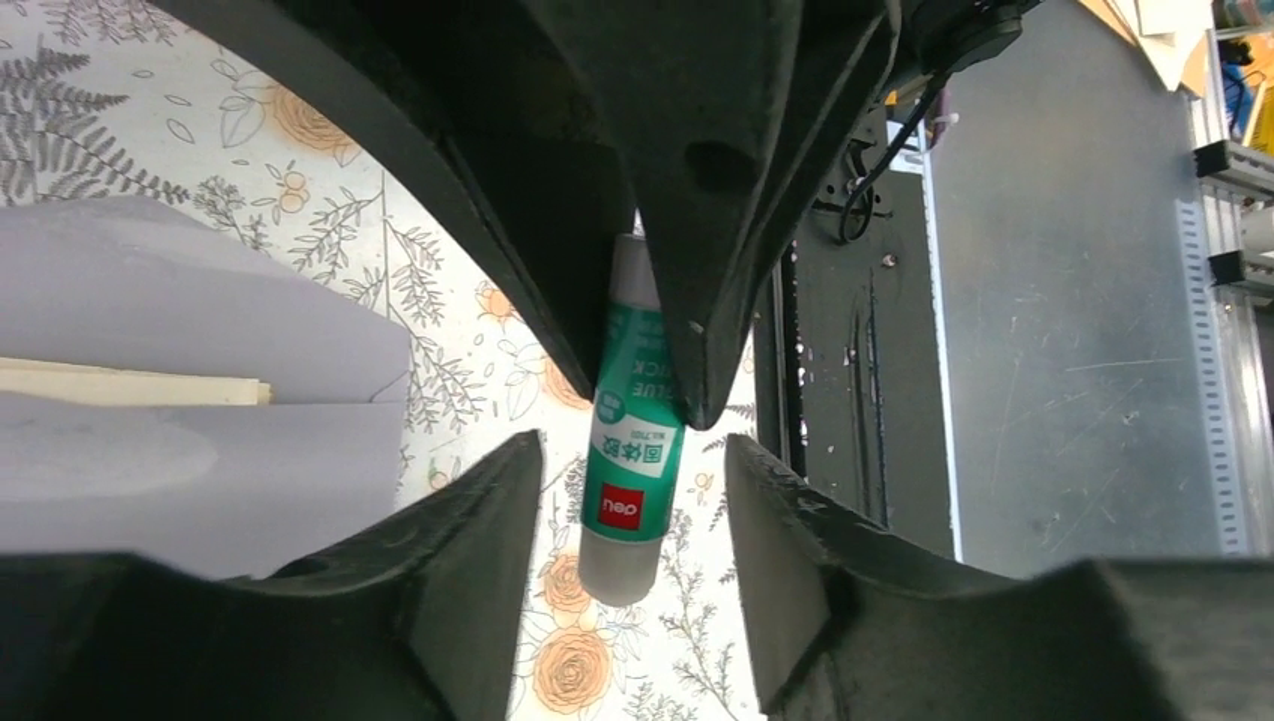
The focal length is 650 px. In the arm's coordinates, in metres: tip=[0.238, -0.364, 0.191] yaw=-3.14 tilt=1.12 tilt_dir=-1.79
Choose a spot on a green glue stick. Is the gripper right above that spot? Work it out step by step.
Green glue stick: pixel (639, 431)
Going straight down, the gripper lands at: (630, 448)
Gap right in the image ≈ -0.008 m
Gap up in the image ≈ 0.001 m
Image right, in the arm's axes = (cos(yaw), sin(yaw)) = (cos(-3.14), sin(-3.14)) = (-1.000, -0.002)
Image up, in the arm's axes = (-sin(yaw), cos(yaw)) = (0.002, -1.000)
Move = gap right · image right + gap up · image up = -0.008 · (-1.000, -0.002) + 0.001 · (0.002, -1.000) = (0.008, -0.001) m
New position = tip + move = (0.238, -0.364) + (0.008, -0.001) = (0.246, -0.365) m
Length of the move = √(0.008² + (-0.001)²) = 0.008 m
Lined up (within 0.02 m)? 0.008 < 0.02, so yes
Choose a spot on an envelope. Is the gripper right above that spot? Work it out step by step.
Envelope: pixel (223, 488)
Going straight down, the gripper lands at: (630, 448)
Gap right in the image ≈ -0.104 m
Gap up in the image ≈ -0.010 m
Image right, in the arm's axes = (cos(yaw), sin(yaw)) = (cos(-3.14), sin(-3.14)) = (-1.000, -0.002)
Image up, in the arm's axes = (-sin(yaw), cos(yaw)) = (0.002, -1.000)
Move = gap right · image right + gap up · image up = -0.104 · (-1.000, -0.002) + (-0.010) · (0.002, -1.000) = (0.104, 0.010) m
New position = tip + move = (0.238, -0.364) + (0.104, 0.010) = (0.342, -0.354) m
Length of the move = √(0.104² + 0.010²) = 0.104 m
Lined up (within 0.02 m)? 0.104 ≥ 0.02, so no
